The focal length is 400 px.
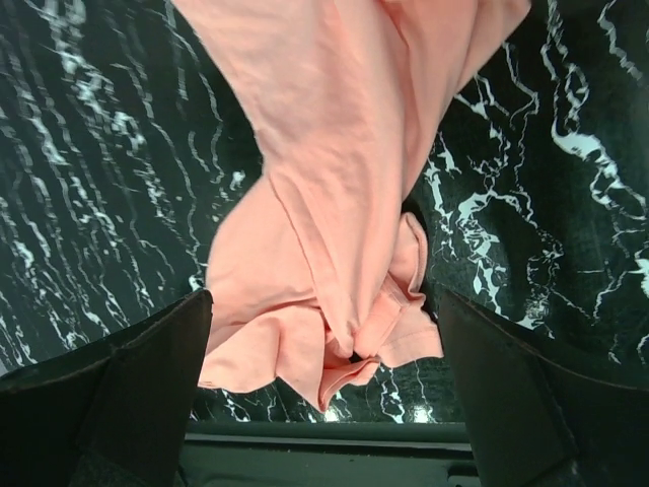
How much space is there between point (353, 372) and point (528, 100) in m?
0.26

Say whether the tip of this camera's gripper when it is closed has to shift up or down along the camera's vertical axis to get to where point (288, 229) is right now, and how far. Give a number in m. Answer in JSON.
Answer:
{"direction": "up", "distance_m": 0.035}

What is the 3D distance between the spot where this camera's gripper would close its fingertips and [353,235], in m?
0.17

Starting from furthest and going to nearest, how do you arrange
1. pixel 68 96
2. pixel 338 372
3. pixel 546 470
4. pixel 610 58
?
pixel 68 96 → pixel 338 372 → pixel 610 58 → pixel 546 470

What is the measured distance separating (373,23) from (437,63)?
0.176ft

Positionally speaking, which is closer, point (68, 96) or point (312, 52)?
point (312, 52)

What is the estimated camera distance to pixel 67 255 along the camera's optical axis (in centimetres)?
53.3

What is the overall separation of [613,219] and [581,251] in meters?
0.03

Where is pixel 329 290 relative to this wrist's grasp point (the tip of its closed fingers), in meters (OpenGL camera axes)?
(0.002, -0.017, -0.190)

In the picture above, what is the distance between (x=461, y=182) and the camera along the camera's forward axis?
0.31 meters

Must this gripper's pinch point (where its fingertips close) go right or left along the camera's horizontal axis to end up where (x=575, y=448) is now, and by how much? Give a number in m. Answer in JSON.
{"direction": "right", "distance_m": 0.045}

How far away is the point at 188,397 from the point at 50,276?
565mm

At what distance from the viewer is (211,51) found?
0.35 m

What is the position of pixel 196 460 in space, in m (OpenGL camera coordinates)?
(-0.193, -0.310, -0.574)

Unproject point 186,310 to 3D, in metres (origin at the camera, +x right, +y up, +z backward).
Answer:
(-0.044, -0.019, -0.122)

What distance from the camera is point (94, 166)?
0.46 m

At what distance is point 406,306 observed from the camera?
0.33 meters

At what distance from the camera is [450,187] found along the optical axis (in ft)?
1.02

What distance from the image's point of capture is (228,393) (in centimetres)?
49.8

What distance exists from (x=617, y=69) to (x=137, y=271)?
1.648ft

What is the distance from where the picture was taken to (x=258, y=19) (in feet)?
1.06

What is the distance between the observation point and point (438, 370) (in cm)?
37.1

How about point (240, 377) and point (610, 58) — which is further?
point (240, 377)

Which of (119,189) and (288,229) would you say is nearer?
(288,229)

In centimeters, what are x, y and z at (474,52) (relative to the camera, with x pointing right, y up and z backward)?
(10.1, 13.6, -27.3)

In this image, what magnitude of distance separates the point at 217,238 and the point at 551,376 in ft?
1.16

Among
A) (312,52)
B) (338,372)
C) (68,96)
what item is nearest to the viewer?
(312,52)
